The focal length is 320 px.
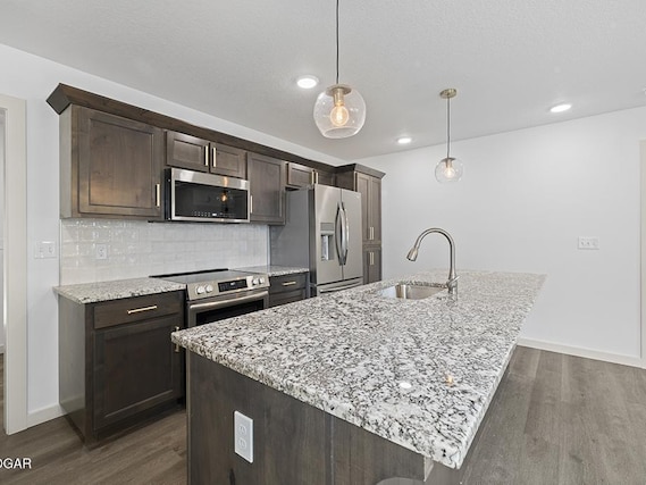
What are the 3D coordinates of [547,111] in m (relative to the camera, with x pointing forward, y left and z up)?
(3.22, -2.18, 1.27)

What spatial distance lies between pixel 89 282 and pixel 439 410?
256 centimetres

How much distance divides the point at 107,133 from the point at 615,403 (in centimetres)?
409

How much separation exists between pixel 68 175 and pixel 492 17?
2.69 meters

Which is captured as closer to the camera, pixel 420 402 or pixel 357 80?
pixel 420 402

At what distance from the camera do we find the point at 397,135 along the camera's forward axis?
12.8 feet

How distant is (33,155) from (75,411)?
1696 mm

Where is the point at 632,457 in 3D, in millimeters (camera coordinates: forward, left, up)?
(1883, -1736, -1205)

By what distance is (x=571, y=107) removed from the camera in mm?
3125

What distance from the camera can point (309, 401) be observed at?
0.66m

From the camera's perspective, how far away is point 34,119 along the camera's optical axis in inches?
81.4

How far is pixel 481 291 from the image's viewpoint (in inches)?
74.3

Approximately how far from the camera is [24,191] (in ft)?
6.59

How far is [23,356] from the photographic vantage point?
200cm

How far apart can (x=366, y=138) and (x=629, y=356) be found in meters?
3.46

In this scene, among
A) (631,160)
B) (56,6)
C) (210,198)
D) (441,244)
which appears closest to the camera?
(56,6)

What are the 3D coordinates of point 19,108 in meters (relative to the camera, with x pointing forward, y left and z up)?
(2.00, 1.97, 0.87)

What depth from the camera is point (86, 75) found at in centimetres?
230

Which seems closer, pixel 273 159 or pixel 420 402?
pixel 420 402

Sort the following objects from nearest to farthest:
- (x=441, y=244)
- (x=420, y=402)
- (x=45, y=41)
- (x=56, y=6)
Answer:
1. (x=420, y=402)
2. (x=56, y=6)
3. (x=45, y=41)
4. (x=441, y=244)

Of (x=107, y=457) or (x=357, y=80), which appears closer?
(x=107, y=457)

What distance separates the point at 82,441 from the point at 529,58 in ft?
12.4

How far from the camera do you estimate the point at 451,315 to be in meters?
1.34
